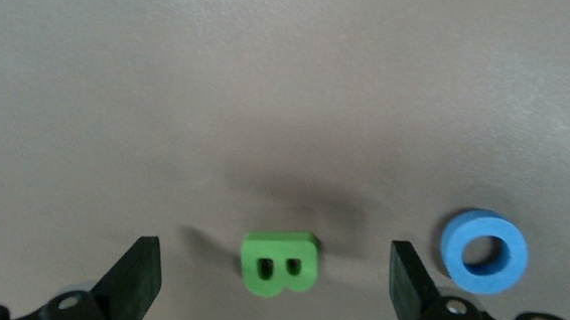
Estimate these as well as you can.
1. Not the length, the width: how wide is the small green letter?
about 31 millimeters
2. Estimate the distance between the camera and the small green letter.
about 159 millimeters
